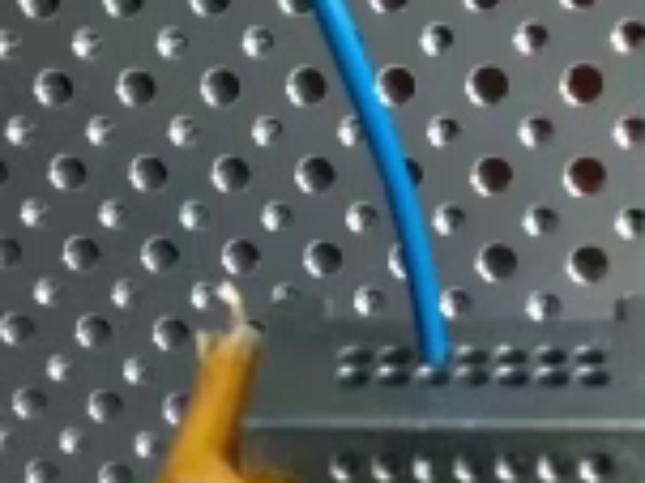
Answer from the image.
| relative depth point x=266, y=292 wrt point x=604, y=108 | 4.0 centimeters |
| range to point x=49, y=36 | 29.5 centimeters |
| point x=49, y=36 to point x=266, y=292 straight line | 7.6 centimeters |
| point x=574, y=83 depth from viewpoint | 26.7 centimeters |
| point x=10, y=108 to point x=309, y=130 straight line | 7.2 centimeters |
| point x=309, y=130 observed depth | 28.4 centimeters |
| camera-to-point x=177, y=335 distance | 31.5 centimeters |
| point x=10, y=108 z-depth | 30.4 centimeters |
